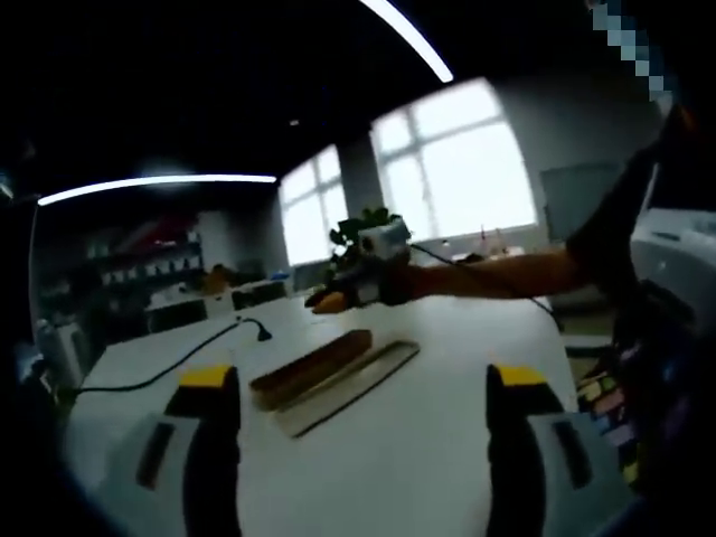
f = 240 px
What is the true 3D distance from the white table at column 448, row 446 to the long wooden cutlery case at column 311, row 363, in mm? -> Best guess: 223 millimeters.
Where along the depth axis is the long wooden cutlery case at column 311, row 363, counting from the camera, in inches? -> That's 12.2 inches.
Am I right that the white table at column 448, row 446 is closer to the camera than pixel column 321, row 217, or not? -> Yes.
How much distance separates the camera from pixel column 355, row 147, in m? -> It's about 3.018 meters away.
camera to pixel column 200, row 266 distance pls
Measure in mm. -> I'd say 3912 millimeters.
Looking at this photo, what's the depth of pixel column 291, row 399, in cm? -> Roughly 25.2 centimeters from the viewpoint.
